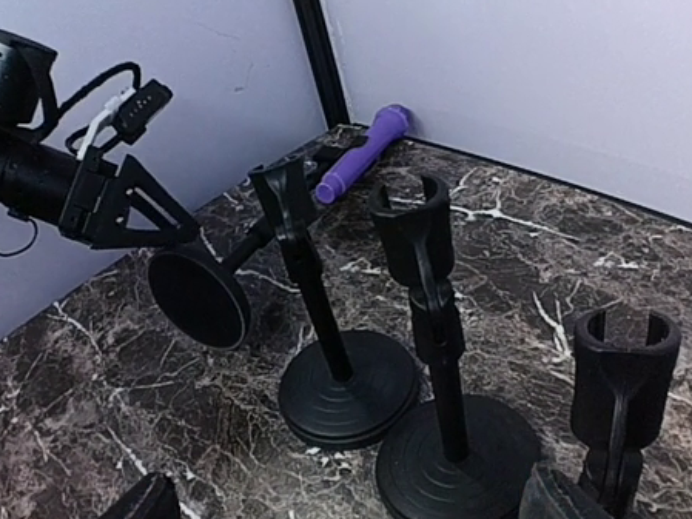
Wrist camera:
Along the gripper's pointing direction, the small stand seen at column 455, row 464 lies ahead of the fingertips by 15.9 centimeters.
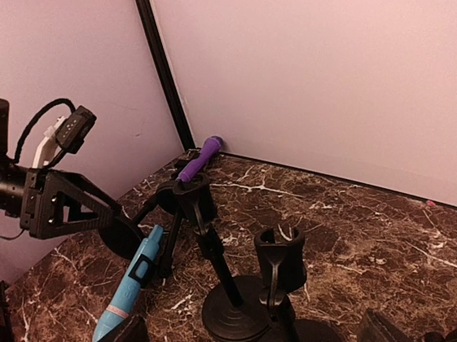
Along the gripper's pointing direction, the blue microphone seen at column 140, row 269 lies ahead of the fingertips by 25.0 centimeters.
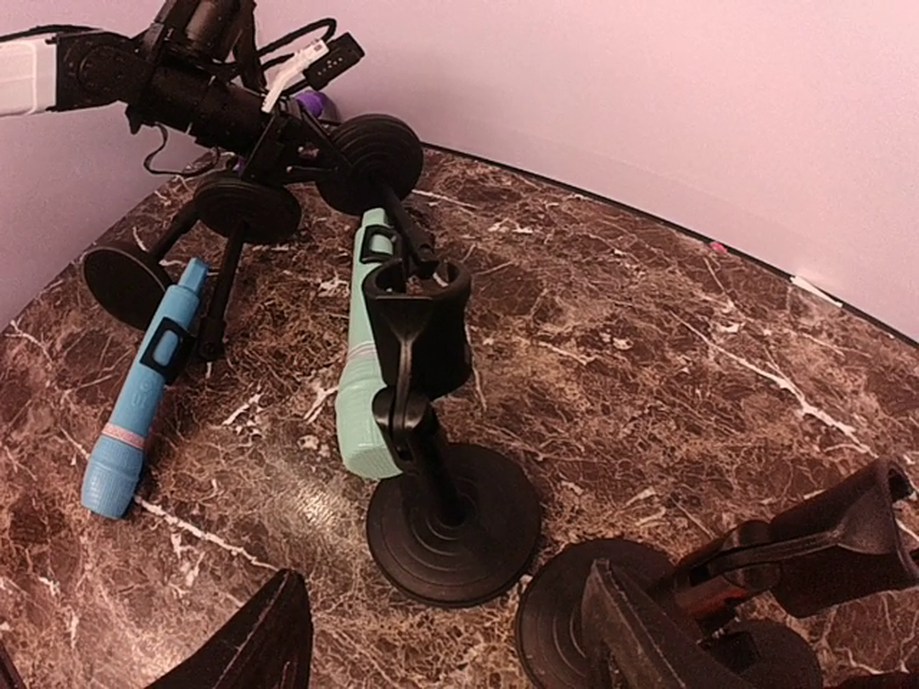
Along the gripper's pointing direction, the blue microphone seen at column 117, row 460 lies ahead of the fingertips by 17.8 centimeters.
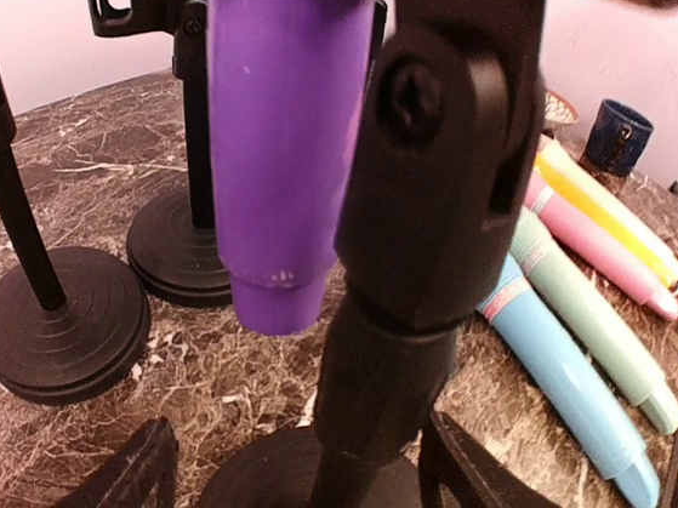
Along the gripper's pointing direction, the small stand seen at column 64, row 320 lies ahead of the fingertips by 10.1 centimeters.
